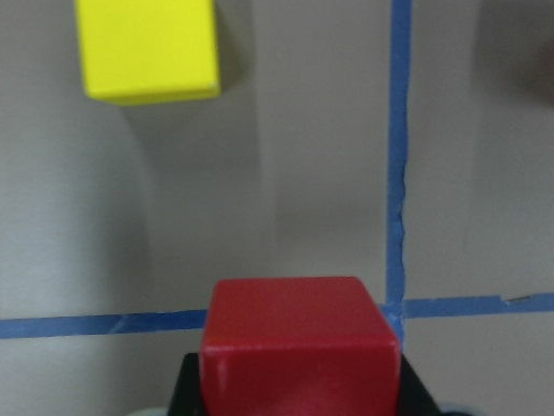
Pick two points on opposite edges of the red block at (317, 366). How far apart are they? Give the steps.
Physical size ≈ 5.1 cm
Edge pixels: (201, 366), (399, 366)
Size in pixels = 399 − 201 = 198 px
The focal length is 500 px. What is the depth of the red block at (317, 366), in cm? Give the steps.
Distance = focal length × physical size ÷ size in pixels = 500 × 5.1 ÷ 198 = 12.9 cm
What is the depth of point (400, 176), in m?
0.243
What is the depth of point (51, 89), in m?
0.233
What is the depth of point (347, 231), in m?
0.245
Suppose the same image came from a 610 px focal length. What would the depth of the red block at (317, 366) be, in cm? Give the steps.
Distance = focal length × physical size ÷ size in pixels = 610 × 5.1 ÷ 198 = 15.7 cm
